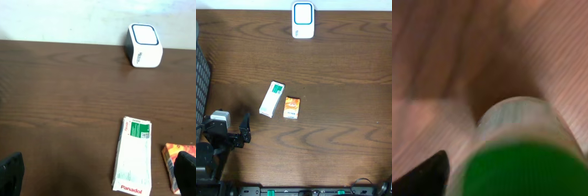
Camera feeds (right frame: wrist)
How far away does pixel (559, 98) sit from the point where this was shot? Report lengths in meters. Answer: It's roughly 0.141 m from the lens.
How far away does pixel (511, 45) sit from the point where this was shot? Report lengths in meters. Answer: It's roughly 0.133 m from the lens.
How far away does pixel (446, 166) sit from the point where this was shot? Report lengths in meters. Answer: It's roughly 0.093 m from the lens.
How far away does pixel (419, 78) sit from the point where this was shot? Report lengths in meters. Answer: It's roughly 0.139 m from the lens.
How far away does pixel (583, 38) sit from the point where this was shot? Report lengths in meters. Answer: It's roughly 0.131 m from the lens.
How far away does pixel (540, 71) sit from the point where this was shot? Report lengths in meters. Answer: It's roughly 0.137 m from the lens.
